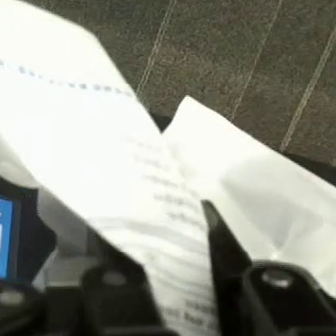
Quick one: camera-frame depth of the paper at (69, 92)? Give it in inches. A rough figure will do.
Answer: Estimated at 6 inches.
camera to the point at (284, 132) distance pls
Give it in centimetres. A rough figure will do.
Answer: Estimated at 110 centimetres.
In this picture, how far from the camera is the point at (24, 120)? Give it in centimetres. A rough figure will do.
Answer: Approximately 15 centimetres.
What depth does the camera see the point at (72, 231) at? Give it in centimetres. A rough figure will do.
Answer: Roughly 16 centimetres from the viewpoint.
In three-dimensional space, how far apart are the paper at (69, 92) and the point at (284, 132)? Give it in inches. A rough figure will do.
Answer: I get 38 inches.
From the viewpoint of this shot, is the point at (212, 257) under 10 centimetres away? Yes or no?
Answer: No
